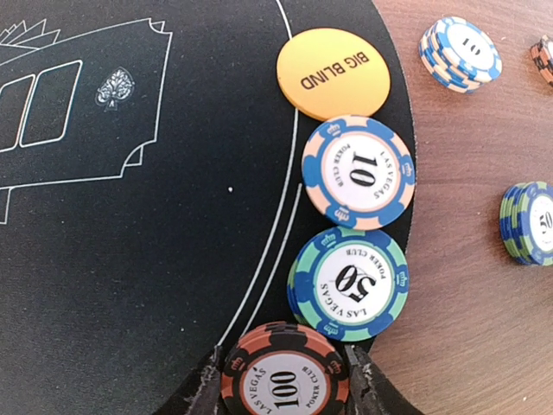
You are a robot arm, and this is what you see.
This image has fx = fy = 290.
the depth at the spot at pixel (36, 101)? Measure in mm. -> 110
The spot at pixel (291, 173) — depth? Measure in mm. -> 108
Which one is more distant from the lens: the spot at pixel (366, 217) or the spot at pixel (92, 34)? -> spot at pixel (92, 34)
